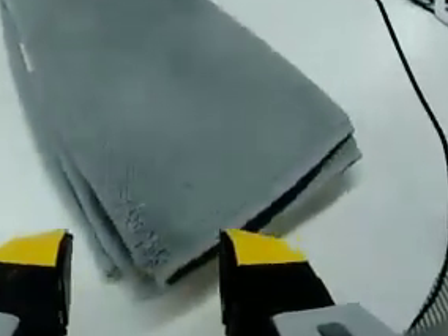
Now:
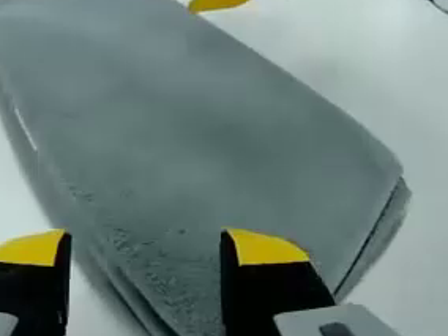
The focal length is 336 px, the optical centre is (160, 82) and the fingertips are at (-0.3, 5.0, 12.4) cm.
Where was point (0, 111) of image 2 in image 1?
[14, 68]
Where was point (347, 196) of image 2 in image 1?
[297, 143]
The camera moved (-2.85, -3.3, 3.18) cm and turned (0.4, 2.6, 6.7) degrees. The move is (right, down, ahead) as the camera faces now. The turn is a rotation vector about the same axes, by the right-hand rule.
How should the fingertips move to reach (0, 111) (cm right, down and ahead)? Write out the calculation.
In image 1: (14, 68)
Lens distortion: too large to triangulate
Estimated depth ≈ 21.2 cm
Right of the camera ≈ -11.0 cm
Down from the camera ≈ 2.0 cm
Offset = (right, down, depth) - fingertips = (-11.0, 2.0, 21.2) - (-0.3, 5.0, 12.4) = (-10.7, -3.0, 8.8) cm
Between the fingers? no
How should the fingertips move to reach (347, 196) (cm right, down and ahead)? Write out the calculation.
In image 1: (297, 143)
Lens distortion: too large to triangulate
Estimated depth ≈ 16.6 cm
Right of the camera ≈ 11.0 cm
Down from the camera ≈ 6.7 cm
Offset = (right, down, depth) - fingertips = (11.0, 6.7, 16.6) - (-0.3, 5.0, 12.4) = (11.3, 1.7, 4.2) cm
Between the fingers? no
